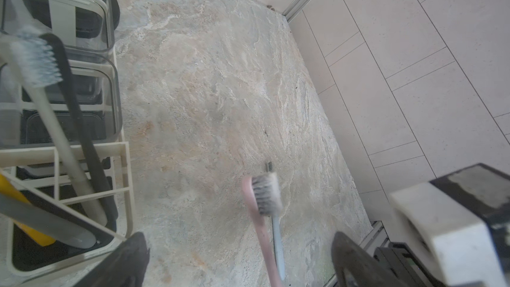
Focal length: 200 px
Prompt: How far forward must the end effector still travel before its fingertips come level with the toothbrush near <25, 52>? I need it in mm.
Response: 24

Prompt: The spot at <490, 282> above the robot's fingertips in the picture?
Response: no

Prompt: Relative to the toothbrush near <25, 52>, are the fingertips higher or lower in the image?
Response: lower

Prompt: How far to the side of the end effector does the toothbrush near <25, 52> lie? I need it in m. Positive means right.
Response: -0.088

